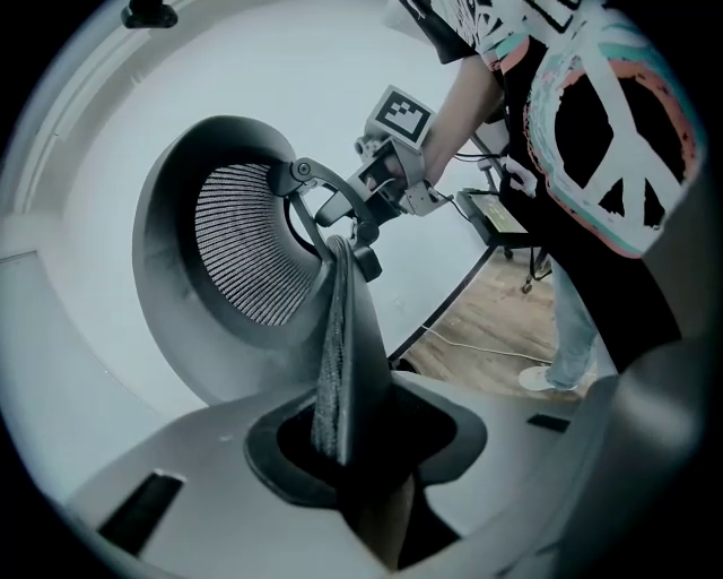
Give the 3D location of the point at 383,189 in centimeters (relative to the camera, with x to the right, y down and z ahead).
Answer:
(3.1, -13.5, 21.3)

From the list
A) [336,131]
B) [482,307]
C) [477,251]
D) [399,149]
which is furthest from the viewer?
[477,251]

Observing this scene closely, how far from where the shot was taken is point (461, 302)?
107.9 centimetres

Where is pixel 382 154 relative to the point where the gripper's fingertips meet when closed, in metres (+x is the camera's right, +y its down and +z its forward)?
(0.020, -0.224, 0.074)

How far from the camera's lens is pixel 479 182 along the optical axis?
94.8 centimetres

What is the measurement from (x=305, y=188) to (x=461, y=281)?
4.050 feet

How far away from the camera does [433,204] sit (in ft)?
0.697

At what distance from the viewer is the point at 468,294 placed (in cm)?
108.3

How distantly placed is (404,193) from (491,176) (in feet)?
3.376

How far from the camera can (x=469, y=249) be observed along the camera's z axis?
3.583 feet

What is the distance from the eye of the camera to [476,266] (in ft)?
3.725

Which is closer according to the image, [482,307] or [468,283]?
[482,307]

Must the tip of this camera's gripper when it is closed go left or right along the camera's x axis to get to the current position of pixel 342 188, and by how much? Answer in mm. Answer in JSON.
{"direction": "left", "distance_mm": 30}

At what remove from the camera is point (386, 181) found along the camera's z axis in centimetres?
20.2

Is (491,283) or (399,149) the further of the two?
(491,283)

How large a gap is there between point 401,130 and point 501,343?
3.385 feet

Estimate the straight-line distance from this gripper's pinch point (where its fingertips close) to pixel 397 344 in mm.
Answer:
1058

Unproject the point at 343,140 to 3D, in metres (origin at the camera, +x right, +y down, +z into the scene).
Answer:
(-0.080, -0.706, 0.666)

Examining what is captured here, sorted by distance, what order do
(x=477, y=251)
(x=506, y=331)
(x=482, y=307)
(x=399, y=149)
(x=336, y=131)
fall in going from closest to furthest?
(x=399, y=149) < (x=336, y=131) < (x=506, y=331) < (x=482, y=307) < (x=477, y=251)

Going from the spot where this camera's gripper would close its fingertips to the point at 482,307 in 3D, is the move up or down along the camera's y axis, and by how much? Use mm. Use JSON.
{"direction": "down", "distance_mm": 70}

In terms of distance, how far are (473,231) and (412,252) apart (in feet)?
1.866

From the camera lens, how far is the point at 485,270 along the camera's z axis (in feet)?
3.630

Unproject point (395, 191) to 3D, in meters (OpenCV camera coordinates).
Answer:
(0.048, -0.132, 0.214)

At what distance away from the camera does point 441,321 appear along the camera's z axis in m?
1.089

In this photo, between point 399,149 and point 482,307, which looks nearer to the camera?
point 399,149

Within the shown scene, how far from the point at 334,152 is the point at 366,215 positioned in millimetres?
725

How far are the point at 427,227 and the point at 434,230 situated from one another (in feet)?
0.180
